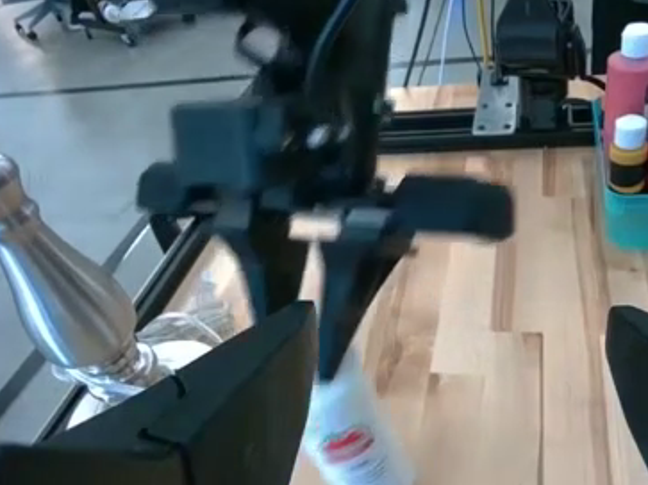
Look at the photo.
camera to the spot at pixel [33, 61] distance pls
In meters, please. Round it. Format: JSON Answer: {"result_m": 4.08}
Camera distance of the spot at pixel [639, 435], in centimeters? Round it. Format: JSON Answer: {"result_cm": 9}
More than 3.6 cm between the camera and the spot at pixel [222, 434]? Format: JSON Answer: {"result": true}
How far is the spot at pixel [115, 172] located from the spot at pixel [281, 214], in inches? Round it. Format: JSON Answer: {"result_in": 101}
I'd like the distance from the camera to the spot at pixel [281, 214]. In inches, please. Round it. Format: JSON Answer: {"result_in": 11}
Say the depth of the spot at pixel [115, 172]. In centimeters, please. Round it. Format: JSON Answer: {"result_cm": 268}
